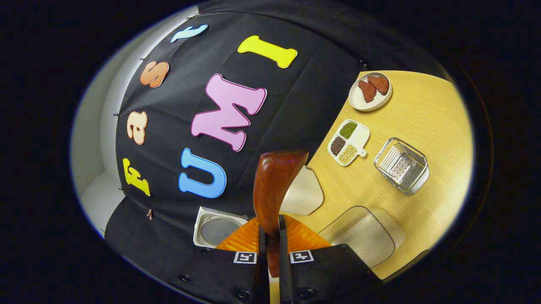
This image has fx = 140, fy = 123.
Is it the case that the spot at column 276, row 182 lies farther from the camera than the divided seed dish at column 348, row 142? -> no
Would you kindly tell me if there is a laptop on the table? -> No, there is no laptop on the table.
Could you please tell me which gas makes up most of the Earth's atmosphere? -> Nitrogen makes up most of the Earth's atmosphere.
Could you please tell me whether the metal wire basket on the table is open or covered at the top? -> The metal wire basket is open at the top.
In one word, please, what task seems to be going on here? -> Cooking
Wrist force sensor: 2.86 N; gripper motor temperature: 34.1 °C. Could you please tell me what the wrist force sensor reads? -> The wrist force sensor reads 2.86 N.
